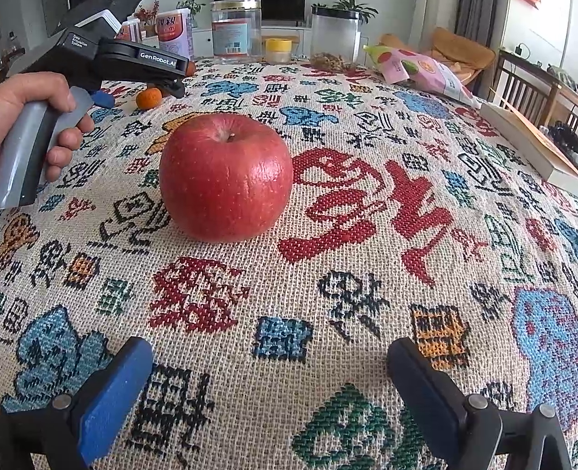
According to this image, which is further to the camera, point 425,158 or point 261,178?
point 425,158

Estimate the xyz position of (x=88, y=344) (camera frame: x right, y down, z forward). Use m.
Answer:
(-0.089, 0.048, 0.099)

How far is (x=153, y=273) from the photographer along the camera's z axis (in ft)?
0.42

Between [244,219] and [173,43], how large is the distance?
18.46 inches

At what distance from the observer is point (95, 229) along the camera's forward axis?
147 millimetres

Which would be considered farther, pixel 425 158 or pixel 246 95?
pixel 246 95

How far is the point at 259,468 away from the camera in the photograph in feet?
0.25

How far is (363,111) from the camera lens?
0.29 metres

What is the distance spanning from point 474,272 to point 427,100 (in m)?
0.34

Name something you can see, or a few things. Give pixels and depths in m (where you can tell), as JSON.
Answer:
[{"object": "orange", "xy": [149, 98], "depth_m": 0.274}, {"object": "snack bag", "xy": [423, 70], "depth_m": 0.373}, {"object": "book", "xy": [535, 142]}, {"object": "red apple", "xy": [226, 177], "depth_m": 0.112}]

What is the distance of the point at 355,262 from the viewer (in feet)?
0.47

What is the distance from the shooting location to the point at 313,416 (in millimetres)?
90

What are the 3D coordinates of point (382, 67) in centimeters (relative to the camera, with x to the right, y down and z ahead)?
(15.3, -27.1, 38.9)

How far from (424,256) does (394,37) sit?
2055mm

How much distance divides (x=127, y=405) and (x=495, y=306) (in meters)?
0.18

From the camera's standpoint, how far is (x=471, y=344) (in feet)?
0.36

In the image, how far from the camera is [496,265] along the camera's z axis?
0.481ft

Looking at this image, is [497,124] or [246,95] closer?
[246,95]
